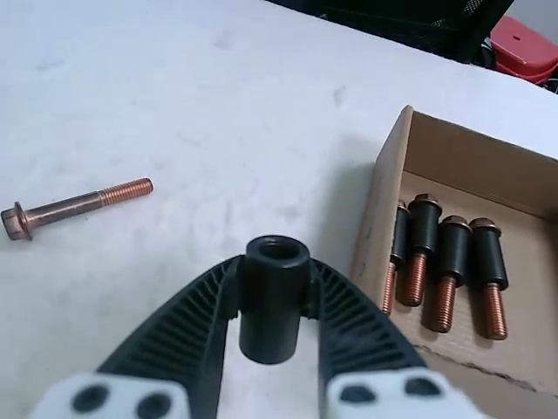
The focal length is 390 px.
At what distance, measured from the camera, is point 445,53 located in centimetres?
67.1

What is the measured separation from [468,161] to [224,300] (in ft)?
0.704

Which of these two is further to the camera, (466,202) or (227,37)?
(227,37)

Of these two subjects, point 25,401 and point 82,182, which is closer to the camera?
point 25,401

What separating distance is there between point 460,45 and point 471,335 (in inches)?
22.62

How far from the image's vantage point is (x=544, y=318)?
0.231 meters

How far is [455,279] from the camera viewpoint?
22.1 cm

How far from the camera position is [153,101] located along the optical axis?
285 mm

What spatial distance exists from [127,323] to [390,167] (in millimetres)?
158

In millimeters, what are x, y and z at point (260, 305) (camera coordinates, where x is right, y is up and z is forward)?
(-8, -30, 124)

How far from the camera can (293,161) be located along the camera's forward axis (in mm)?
272

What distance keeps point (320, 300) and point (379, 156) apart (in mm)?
186

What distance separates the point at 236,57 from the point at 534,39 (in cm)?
134.4

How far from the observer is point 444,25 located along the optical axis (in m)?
0.633

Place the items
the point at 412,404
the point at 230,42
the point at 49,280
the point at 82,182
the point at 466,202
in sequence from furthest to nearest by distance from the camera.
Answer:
the point at 230,42 → the point at 466,202 → the point at 82,182 → the point at 49,280 → the point at 412,404

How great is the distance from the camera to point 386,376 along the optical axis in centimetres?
7.9

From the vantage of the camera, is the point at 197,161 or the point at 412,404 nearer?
the point at 412,404

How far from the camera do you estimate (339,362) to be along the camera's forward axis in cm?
8.5

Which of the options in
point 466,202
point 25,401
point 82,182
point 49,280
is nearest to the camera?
point 25,401

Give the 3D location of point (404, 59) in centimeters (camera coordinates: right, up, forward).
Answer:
(11.7, 15.0, 39.5)

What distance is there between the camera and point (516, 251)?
0.850 ft

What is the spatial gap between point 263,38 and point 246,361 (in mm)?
296

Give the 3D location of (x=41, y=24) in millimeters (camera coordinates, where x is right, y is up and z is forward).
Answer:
(-200, 152, 320)
